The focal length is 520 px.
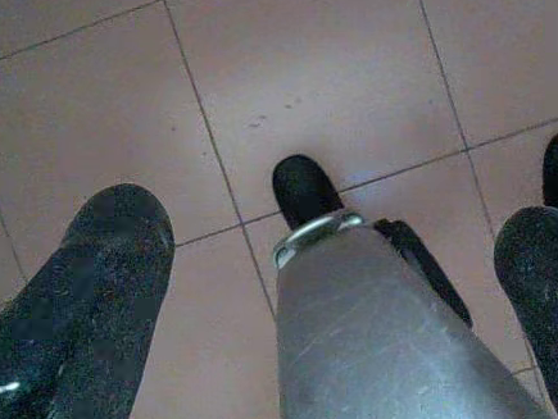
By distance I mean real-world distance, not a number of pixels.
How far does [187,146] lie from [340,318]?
0.527 m

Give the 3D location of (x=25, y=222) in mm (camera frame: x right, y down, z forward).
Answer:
(-331, 17, 691)

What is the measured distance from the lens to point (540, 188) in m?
0.626

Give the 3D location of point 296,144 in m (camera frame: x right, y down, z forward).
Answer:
(0.024, -0.082, 0.644)

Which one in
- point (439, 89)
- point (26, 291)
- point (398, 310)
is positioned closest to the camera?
point (26, 291)

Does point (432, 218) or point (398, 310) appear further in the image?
point (432, 218)

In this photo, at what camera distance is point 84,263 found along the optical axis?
0.072 metres

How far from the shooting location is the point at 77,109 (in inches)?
26.16

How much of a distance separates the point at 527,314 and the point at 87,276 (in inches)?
2.89

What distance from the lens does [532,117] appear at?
0.610 metres

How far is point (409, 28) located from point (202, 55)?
0.839 ft

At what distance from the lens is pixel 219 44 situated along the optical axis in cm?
63.4

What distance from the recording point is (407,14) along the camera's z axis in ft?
1.991

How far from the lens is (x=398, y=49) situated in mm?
614

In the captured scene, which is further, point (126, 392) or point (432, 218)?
point (432, 218)

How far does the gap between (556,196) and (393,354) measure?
22.53 inches

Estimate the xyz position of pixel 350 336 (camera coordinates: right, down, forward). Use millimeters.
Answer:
(21, 37, 152)

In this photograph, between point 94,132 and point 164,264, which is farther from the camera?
point 94,132

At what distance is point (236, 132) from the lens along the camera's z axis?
0.648 metres

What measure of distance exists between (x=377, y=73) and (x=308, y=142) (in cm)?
11.9

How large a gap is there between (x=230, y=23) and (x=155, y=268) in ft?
1.930

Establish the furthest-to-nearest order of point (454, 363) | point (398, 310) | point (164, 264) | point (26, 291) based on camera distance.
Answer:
1. point (398, 310)
2. point (454, 363)
3. point (164, 264)
4. point (26, 291)

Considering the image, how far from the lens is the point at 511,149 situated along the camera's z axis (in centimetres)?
62.0
